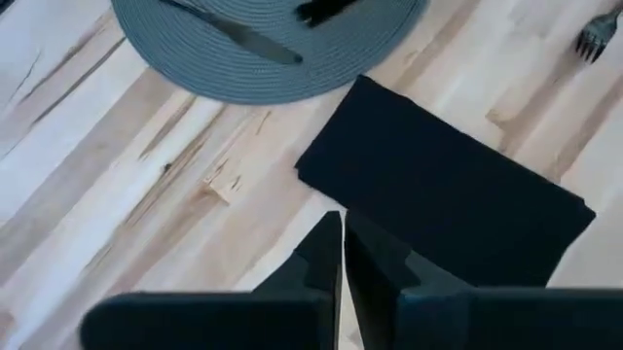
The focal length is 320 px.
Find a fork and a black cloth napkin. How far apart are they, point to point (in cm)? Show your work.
Fork: at (598, 32), depth: about 30.2 cm
Black cloth napkin: at (479, 214), depth: about 28.4 cm
Offset in the image plane: about 21.2 cm
Depth offset = 30.2 - 28.4 = 1.8 cm
Total distance = sqrt(offset in the image plane^2 + depth offset^2) = sqrt(21.2^2 + 1.8^2) = 21.3 cm
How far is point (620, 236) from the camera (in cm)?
28.1
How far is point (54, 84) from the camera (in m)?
0.34
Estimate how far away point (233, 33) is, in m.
0.33
